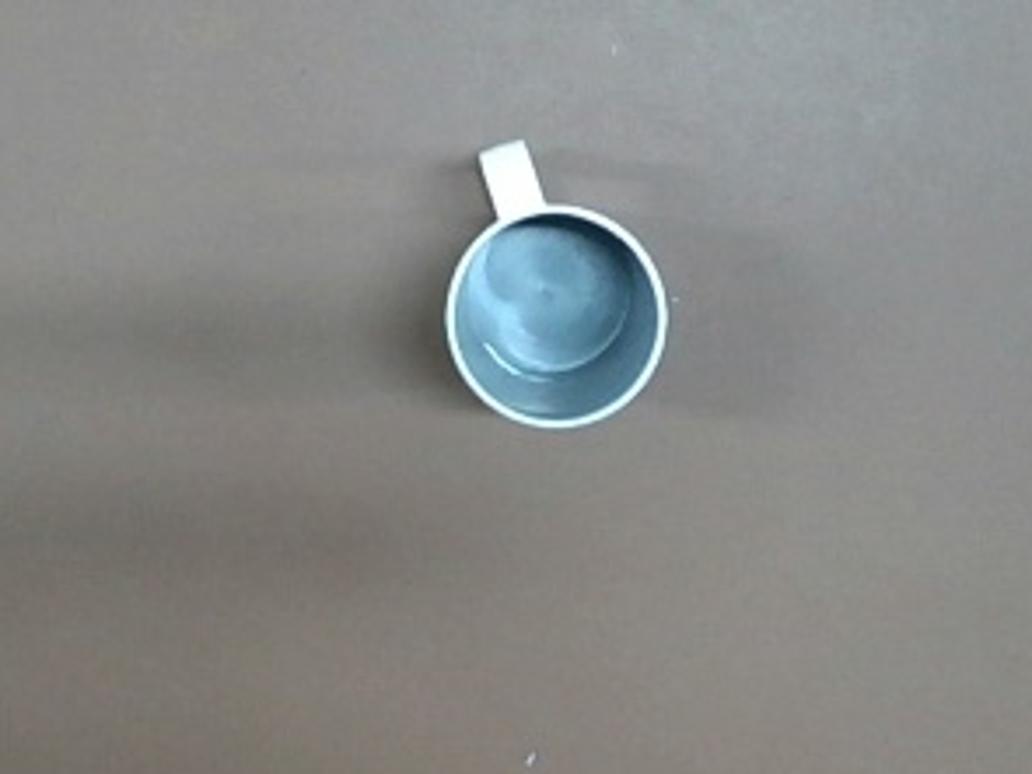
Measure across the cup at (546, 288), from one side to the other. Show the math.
Real size ~ 9.1 cm
Edge pixels: (467, 382), (608, 217)
Apparent size = sqrt((608 - 467)**2 + (382 - 217)**2) = 217 px
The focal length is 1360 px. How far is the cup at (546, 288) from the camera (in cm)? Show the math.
Distance = focal length * real size / apparent size = 1360 * 9.1 / 217 = 57.0 cm
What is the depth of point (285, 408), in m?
0.613
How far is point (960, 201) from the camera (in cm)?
58.2
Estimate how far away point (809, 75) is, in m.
0.577
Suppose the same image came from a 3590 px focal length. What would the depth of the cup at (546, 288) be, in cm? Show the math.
Distance = focal length * real size / apparent size = 3590 * 9.1 / 217 = 150.5 cm
